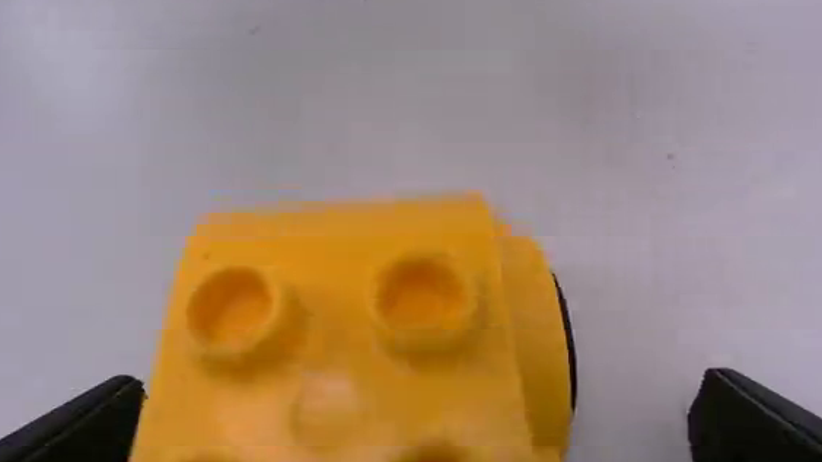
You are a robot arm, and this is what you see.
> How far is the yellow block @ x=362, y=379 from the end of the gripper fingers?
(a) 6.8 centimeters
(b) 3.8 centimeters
b
